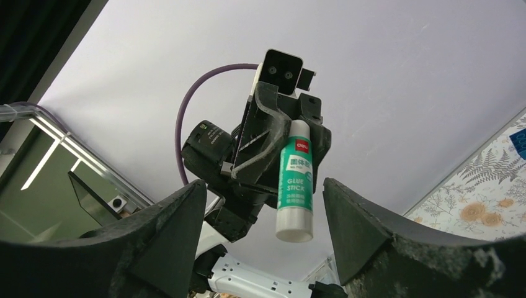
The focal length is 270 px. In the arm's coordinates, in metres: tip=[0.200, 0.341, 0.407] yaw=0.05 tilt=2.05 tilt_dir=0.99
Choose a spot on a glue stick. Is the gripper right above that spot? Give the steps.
Glue stick: pixel (294, 186)
Going straight down, the gripper lands at: (276, 195)
Gap right in the picture ≈ 0.012 m
Gap up in the picture ≈ -0.006 m, ignoring height (the point only appears above the landing spot because of the viewpoint)
Picture right, in the arm's axes = (cos(yaw), sin(yaw)) = (cos(0.05), sin(0.05)) = (0.999, 0.050)
Picture up, in the arm's axes = (-sin(yaw), cos(yaw)) = (-0.050, 0.999)
Move = gap right × picture right + gap up × picture up = 0.012 × (0.999, 0.050) + (-0.006) × (-0.050, 0.999) = (0.012, -0.005) m
Goal = tip + move = (0.200, 0.341) + (0.012, -0.005) = (0.212, 0.336) m
Distance to move = √(0.012² + (-0.005)²) = 0.013 m
Lined up (within 0.02 m)? 0.013 < 0.02, so yes
